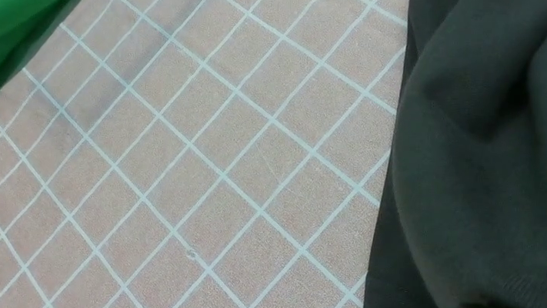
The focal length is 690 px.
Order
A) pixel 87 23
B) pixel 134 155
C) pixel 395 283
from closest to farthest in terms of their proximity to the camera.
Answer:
pixel 395 283
pixel 134 155
pixel 87 23

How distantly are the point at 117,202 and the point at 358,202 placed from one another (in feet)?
0.568

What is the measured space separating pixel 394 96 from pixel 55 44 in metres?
0.300

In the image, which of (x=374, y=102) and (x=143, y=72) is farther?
(x=143, y=72)

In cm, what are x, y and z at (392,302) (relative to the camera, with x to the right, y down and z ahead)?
(5.9, 7.4, 34.4)

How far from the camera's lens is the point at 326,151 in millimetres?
420

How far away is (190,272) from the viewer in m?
0.424

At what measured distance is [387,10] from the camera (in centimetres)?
44.5

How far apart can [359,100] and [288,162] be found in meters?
0.057

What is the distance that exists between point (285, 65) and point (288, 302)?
16.0cm

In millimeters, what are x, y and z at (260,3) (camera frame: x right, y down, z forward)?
(-9, -105, 493)

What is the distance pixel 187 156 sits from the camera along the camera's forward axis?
463 mm

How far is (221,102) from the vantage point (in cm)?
47.0

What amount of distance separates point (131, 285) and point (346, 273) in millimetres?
144

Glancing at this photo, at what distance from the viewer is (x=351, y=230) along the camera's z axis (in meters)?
0.391

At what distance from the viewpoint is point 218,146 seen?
0.456 m

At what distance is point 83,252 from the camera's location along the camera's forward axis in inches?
18.39

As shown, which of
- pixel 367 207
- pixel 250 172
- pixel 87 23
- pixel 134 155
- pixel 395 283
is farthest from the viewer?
pixel 87 23

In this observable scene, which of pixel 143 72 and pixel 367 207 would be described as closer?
pixel 367 207

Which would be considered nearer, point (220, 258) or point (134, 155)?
point (220, 258)

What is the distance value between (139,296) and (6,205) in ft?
0.504

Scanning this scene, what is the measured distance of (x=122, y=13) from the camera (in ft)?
1.805

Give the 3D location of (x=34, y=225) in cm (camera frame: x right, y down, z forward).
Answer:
(-17.3, 5.2, 49.6)
